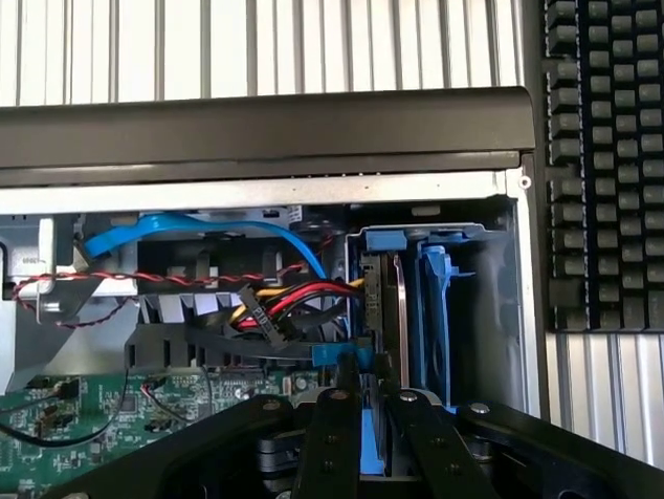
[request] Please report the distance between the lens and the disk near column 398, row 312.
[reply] 178 mm.
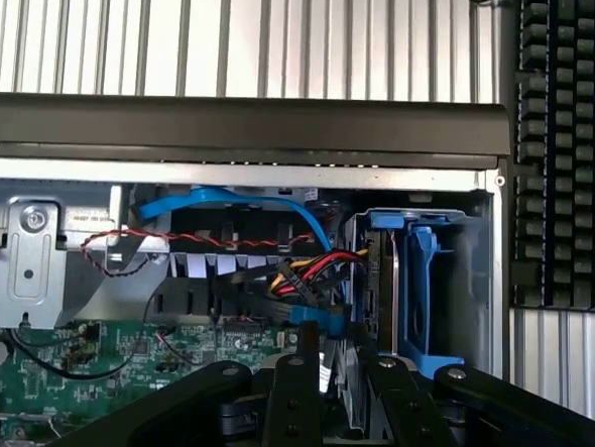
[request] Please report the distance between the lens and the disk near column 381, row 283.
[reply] 212 mm.
